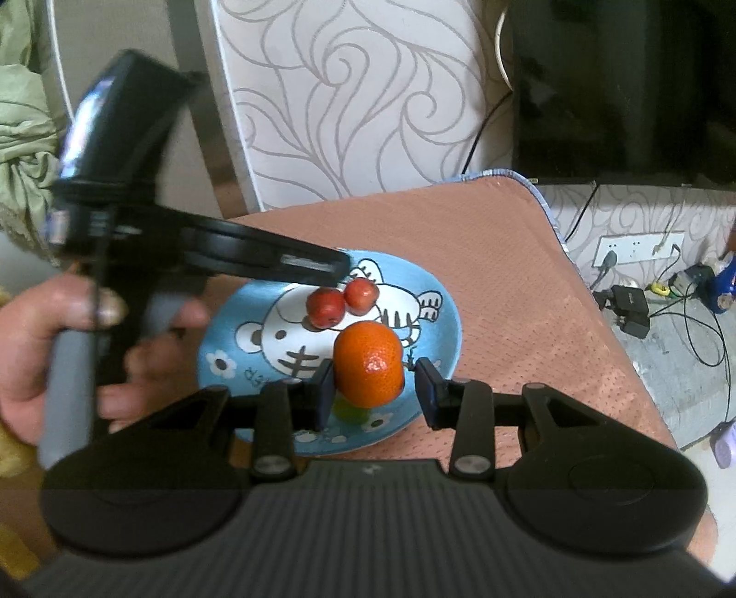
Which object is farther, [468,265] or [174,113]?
[468,265]

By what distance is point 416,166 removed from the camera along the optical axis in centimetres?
58.1

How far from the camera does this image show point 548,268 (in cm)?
32.4

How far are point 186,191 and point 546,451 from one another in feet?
2.090

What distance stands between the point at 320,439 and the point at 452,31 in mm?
576

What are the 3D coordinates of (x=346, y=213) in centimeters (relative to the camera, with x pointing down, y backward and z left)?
(-9.8, -46.5, 3.8)

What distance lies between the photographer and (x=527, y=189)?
487 mm

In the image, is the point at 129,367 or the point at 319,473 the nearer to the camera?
the point at 319,473

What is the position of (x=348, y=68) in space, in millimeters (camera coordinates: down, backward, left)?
(-345, -471, 39)

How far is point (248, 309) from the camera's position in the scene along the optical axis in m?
0.299

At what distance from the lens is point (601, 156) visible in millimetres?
473

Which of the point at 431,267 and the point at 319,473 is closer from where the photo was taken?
the point at 319,473

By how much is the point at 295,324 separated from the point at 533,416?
251 mm

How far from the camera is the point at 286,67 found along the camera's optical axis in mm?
463

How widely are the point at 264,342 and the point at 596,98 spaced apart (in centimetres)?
59.3

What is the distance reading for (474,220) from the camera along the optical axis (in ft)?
1.370

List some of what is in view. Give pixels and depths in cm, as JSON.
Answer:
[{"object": "blue cartoon plate", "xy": [442, 318], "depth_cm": 25.7}, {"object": "socket strip", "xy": [640, 246], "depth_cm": 68.0}, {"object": "orange mandarin", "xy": [368, 364], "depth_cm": 13.1}]

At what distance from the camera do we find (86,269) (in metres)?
0.101
